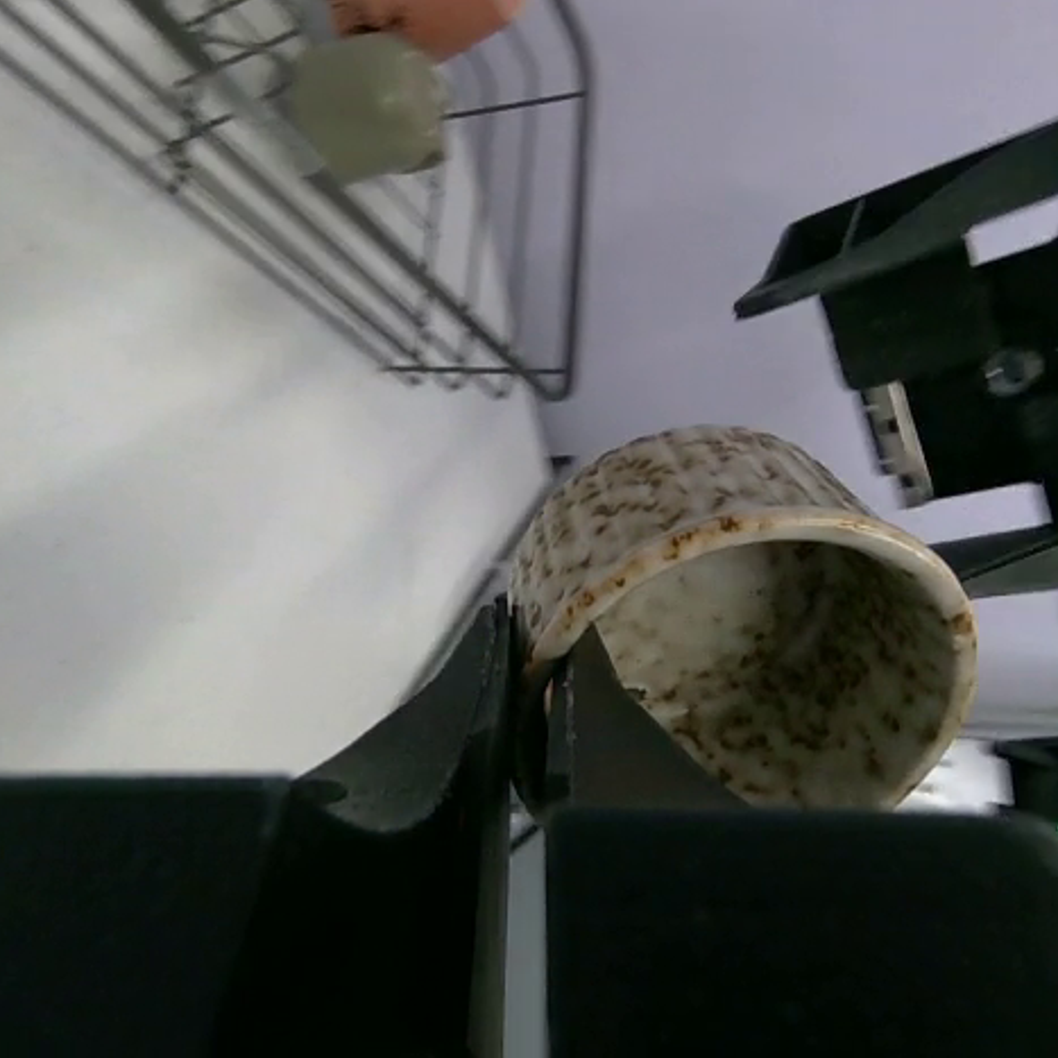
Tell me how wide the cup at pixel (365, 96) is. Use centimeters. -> 7.8cm
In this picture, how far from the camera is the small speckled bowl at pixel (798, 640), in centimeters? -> 16.9cm
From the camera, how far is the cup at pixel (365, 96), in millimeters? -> 413mm
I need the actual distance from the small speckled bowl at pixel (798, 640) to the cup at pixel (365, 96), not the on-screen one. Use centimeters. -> 35.9cm
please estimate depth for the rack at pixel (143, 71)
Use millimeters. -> 364mm
